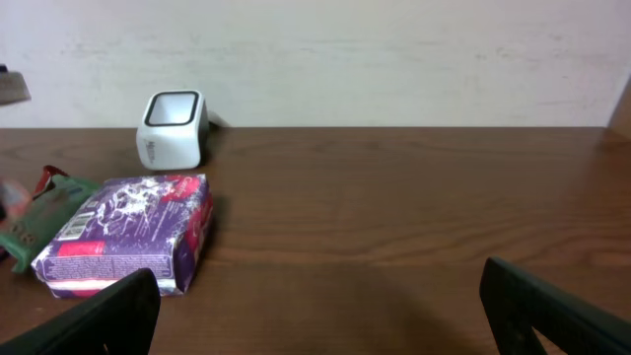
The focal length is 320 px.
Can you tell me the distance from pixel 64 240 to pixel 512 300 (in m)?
0.33

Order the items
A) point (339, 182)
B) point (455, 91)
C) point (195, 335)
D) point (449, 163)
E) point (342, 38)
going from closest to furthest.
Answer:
point (195, 335) → point (339, 182) → point (449, 163) → point (342, 38) → point (455, 91)

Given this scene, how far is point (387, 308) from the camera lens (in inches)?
10.81

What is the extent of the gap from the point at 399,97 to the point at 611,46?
0.35 m

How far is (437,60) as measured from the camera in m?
0.55

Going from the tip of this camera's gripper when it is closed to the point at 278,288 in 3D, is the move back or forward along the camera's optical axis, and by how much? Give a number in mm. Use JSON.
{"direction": "forward", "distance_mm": 199}

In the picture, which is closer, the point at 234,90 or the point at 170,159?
the point at 170,159

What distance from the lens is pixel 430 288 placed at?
0.29 metres

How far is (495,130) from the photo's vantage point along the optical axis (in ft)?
1.95

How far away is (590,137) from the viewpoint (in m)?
0.56

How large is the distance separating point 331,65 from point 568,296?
533 millimetres

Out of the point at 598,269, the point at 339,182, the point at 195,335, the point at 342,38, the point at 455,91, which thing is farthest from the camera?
the point at 455,91

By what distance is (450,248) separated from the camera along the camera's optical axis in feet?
1.10

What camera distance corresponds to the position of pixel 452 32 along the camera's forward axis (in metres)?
0.52

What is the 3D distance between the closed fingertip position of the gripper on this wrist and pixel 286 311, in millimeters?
197

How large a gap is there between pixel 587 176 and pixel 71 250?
628mm

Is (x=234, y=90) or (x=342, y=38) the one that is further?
(x=234, y=90)

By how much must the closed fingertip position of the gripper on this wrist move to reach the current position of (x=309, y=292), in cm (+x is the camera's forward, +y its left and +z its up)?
(19.5, 0.3, -7.1)

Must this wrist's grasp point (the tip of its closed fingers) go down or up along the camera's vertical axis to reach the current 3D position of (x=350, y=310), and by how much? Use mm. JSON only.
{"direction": "down", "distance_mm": 80}

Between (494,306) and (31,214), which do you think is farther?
(31,214)

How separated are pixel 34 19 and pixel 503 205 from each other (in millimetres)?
769

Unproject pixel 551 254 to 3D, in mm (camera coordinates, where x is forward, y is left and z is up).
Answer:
(323, -244, -80)

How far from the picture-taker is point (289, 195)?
0.42 m

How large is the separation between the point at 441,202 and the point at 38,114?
0.74 m

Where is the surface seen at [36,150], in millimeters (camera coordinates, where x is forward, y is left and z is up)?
(541, 470, 44)

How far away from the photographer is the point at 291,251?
333 mm

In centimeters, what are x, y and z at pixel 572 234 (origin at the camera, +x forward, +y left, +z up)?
(34.9, -28.6, -6.4)
